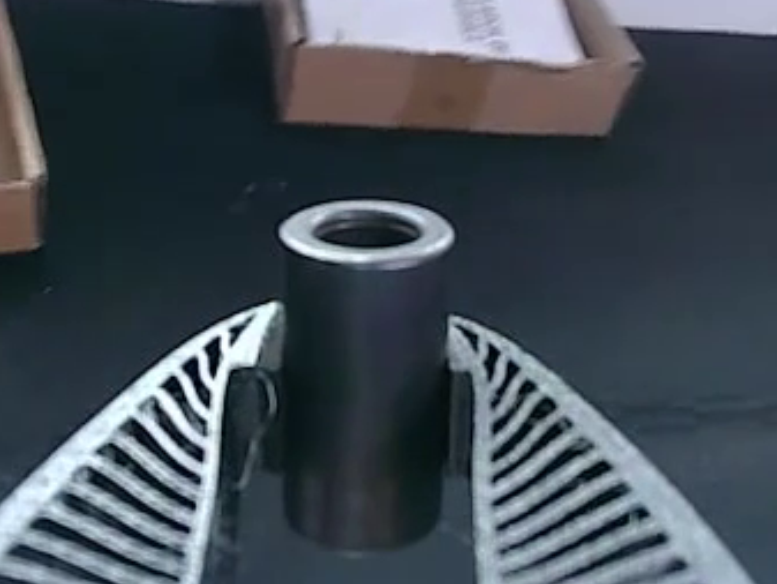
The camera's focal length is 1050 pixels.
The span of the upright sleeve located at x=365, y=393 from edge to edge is 20 mm.
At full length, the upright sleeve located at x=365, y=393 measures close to 43 mm.
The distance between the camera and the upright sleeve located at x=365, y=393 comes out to 122 mm.
